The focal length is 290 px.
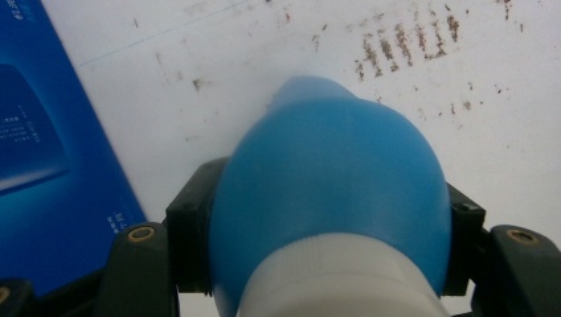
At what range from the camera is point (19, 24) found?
6.96 inches

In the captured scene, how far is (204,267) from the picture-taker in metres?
0.08

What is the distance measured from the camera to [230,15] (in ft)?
0.64

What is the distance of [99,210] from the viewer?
197 millimetres

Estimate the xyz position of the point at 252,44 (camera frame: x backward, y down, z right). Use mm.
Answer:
(-200, -80, -20)

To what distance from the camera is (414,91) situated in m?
0.20

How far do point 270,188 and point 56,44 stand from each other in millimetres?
222

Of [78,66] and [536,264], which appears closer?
[536,264]

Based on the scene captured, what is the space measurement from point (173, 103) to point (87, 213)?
94 millimetres

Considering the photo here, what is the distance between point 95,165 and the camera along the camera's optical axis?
20.4 centimetres

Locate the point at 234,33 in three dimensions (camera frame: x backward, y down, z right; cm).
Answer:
(-19.9, -8.7, -3.2)

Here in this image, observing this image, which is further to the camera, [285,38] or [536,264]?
[285,38]

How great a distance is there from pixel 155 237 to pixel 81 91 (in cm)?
19.7

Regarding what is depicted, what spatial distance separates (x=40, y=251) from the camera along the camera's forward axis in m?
0.15

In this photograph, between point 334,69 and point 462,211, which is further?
point 334,69

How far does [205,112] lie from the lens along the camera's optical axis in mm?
215

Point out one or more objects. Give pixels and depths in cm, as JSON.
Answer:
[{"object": "blue bottle", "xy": [331, 184], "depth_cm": 6.5}]

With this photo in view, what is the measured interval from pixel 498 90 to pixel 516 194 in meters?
0.09
